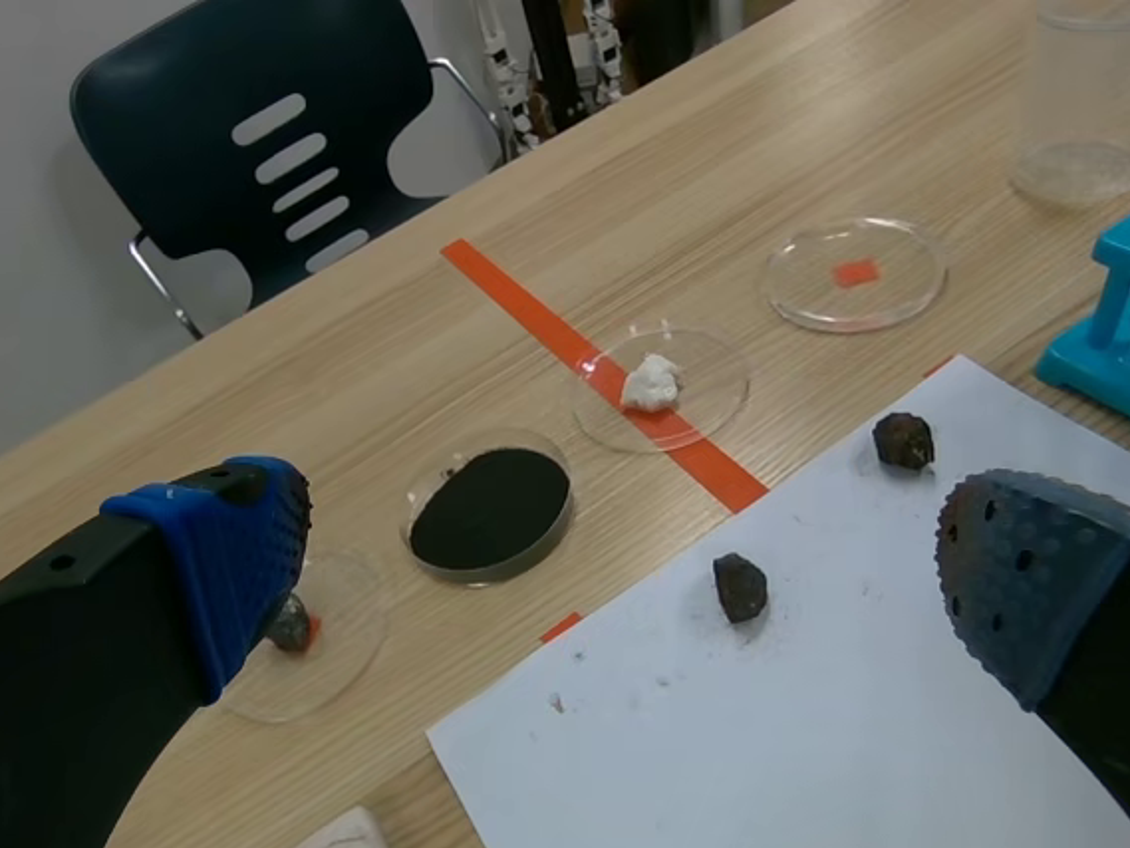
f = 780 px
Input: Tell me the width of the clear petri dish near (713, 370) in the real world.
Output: That'd be about 92 mm.
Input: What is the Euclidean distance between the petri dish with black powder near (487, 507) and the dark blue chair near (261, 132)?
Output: About 902 mm, straight-line.
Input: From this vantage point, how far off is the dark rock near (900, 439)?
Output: I'd say 330 mm.
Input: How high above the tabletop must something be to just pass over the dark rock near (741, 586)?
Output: It reaches 22 mm.
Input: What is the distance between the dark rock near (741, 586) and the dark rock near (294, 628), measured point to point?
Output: Somewhere around 201 mm.
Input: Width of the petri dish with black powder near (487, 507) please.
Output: I'd put it at 87 mm.
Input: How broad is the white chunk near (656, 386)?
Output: Something like 28 mm.
